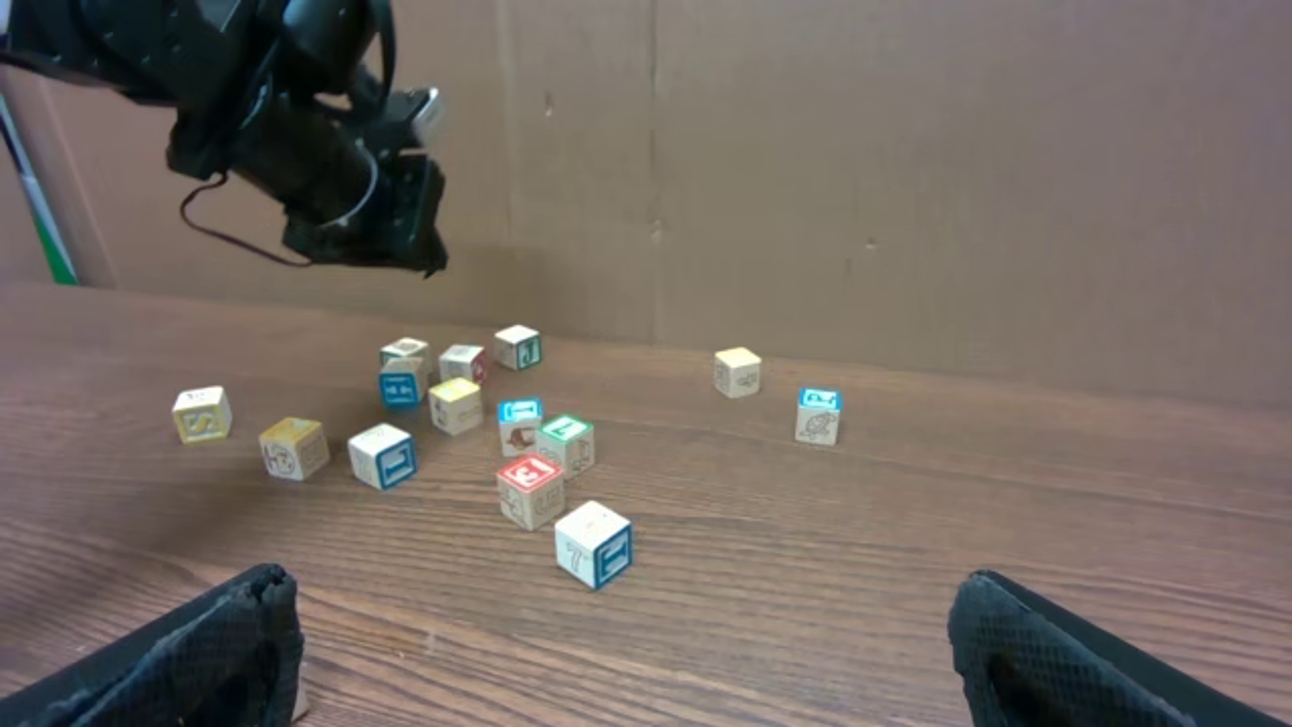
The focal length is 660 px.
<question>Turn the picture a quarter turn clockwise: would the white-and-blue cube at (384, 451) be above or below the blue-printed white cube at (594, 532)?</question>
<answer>above</answer>
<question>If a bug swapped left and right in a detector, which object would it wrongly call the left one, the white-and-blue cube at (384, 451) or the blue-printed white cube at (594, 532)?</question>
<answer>the blue-printed white cube</answer>
